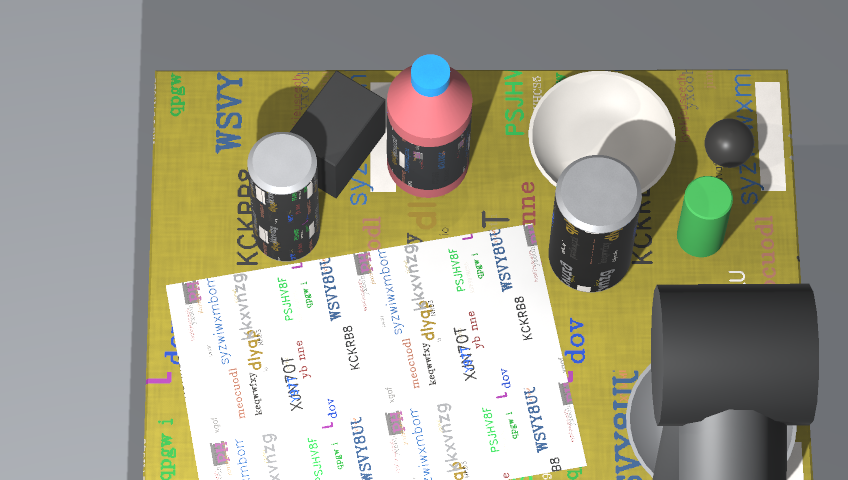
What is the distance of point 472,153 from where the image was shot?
2.591 meters

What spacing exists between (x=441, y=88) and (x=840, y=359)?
3.275 ft

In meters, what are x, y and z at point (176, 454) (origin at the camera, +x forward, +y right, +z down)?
(2.481, -0.192, 0.166)

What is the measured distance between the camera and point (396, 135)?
2498 millimetres

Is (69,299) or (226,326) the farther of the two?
(69,299)

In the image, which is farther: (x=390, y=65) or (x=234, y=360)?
(x=390, y=65)

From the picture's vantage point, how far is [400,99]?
8.113ft

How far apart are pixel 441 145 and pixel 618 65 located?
3.255ft

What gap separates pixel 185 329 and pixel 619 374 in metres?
0.343

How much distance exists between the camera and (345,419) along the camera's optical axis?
249.5 centimetres

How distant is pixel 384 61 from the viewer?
345.4 cm

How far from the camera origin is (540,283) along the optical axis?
2.544 metres

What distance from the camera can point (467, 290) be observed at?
8.337ft

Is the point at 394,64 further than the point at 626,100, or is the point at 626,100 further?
the point at 394,64

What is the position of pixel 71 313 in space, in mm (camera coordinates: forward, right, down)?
(3329, -366, 76)

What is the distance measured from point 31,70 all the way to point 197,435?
104.3cm

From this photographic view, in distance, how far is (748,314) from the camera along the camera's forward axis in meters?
1.903
